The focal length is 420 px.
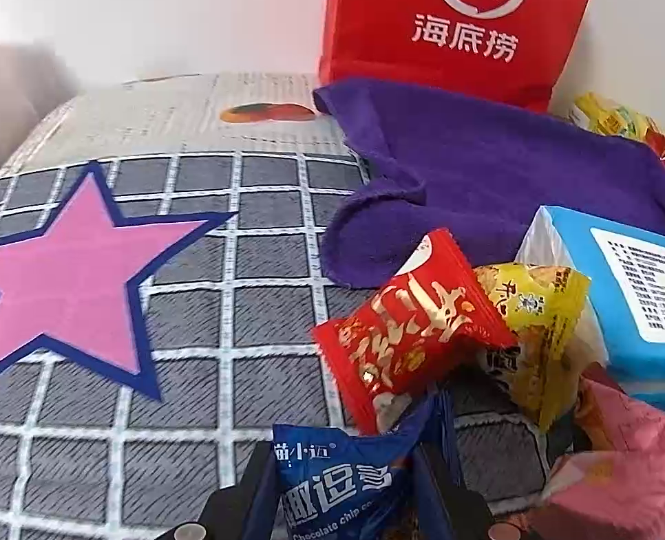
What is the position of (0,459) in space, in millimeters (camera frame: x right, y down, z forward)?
(-135, 68, 118)

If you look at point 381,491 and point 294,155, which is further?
point 294,155

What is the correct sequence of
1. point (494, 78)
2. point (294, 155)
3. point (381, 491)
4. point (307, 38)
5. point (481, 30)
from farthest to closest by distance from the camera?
point (307, 38), point (494, 78), point (481, 30), point (294, 155), point (381, 491)

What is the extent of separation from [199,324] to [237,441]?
59mm

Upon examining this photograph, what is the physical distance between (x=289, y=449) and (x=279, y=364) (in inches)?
2.56

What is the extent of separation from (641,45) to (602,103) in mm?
150

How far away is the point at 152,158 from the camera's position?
0.877ft

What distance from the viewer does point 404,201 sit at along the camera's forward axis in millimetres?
192

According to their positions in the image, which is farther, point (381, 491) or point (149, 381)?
point (149, 381)

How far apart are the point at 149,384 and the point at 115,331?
0.04 meters

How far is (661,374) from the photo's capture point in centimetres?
13.1

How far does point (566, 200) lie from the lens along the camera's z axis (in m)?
0.30

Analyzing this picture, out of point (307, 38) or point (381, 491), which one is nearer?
point (381, 491)

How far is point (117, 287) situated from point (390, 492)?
0.16m

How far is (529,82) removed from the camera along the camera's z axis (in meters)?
0.35

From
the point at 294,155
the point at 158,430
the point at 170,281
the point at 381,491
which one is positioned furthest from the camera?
the point at 294,155

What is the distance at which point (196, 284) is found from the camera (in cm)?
19.6

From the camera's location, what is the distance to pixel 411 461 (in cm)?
10.4

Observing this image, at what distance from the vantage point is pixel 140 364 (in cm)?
16.2

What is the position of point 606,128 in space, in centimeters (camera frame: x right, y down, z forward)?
(31.8, -18.5, 40.8)

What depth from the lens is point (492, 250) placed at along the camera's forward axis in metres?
0.20

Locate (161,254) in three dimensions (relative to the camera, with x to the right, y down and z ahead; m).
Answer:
(-0.089, -0.011, 0.209)

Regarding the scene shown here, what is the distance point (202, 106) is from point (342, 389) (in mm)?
306
